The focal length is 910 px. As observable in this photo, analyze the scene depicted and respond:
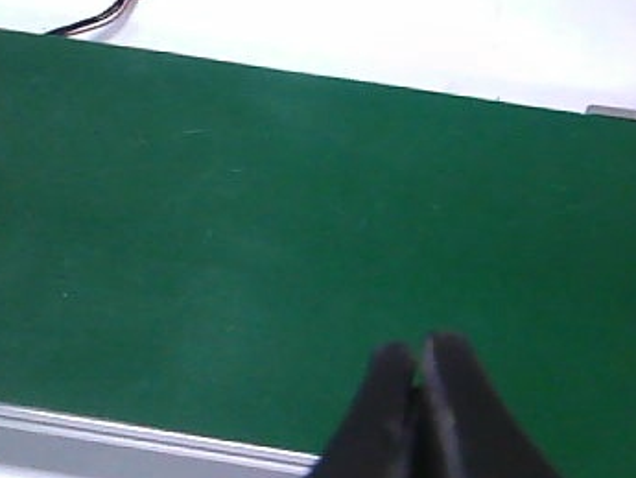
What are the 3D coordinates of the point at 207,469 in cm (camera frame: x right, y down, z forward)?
(-3.5, 7.5, 31.1)

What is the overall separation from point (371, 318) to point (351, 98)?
0.306 ft

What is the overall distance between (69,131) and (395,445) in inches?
11.34

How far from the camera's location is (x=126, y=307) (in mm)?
314

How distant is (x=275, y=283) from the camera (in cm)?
31.6

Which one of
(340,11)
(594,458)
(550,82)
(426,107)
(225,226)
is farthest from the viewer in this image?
(340,11)

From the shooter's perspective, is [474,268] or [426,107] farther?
[426,107]

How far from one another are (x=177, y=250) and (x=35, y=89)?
93 millimetres

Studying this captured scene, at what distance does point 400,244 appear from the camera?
1.055ft

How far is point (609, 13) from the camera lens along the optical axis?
1.527 feet

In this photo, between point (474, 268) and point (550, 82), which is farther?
point (550, 82)

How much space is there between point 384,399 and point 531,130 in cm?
26.5

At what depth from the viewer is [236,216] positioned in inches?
12.98

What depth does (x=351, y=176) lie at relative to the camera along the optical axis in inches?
13.24

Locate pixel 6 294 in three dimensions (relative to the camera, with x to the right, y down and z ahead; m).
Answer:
(-0.103, 0.018, 0.319)

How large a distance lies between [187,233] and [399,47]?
186 millimetres

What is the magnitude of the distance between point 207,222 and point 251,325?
44 mm

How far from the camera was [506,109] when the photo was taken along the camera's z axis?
348mm

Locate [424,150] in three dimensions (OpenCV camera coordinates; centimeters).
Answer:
(4.0, -3.3, 34.1)

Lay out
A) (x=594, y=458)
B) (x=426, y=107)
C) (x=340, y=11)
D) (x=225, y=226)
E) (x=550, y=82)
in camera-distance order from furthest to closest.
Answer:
1. (x=340, y=11)
2. (x=550, y=82)
3. (x=426, y=107)
4. (x=225, y=226)
5. (x=594, y=458)

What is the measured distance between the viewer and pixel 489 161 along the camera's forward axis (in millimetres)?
337

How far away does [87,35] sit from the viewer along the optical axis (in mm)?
467

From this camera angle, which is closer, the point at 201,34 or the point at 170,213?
the point at 170,213
